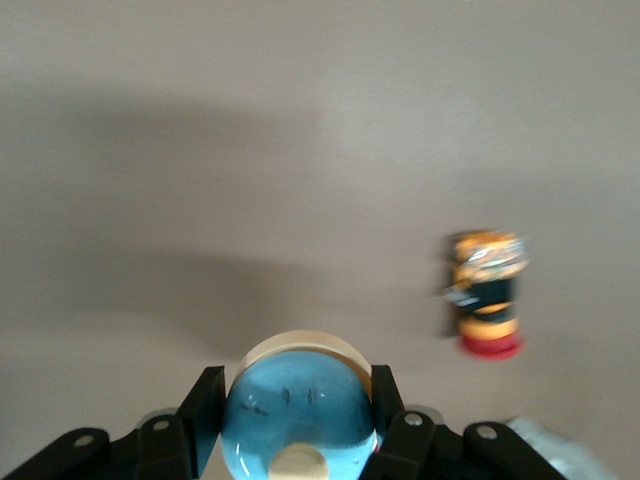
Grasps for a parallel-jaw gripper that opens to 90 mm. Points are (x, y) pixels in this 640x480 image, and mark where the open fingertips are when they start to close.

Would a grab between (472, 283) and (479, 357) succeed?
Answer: No

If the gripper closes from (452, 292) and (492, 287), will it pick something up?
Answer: No

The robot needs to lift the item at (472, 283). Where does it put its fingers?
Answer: [[415, 310], [529, 289]]

